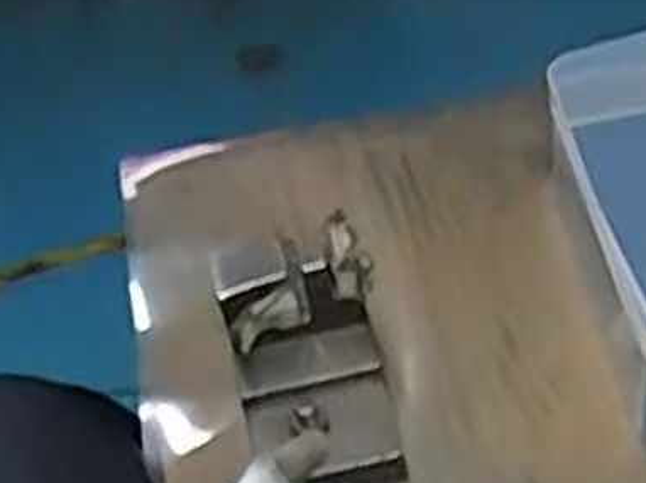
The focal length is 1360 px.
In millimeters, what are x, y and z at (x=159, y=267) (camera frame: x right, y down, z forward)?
(-82, 13, 681)

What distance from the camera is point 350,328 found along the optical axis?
23.80 inches

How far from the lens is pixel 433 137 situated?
72.8cm

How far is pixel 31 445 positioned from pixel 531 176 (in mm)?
300

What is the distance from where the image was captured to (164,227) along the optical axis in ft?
2.427

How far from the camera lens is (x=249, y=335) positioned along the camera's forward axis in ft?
1.898

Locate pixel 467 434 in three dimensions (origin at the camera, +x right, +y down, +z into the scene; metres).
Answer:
(0.063, 0.085, 0.594)

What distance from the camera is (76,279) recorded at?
167.2 centimetres

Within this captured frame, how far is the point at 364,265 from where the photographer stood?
57.5 centimetres

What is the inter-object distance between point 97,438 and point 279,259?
0.107 m

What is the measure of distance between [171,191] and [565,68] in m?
0.228

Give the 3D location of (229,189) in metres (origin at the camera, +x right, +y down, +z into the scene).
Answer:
(-0.051, -0.028, 0.737)

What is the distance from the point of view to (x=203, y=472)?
58.7 centimetres

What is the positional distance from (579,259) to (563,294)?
22mm

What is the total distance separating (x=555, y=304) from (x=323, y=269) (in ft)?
0.412

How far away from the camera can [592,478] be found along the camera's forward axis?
572 mm

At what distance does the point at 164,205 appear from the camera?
744 mm
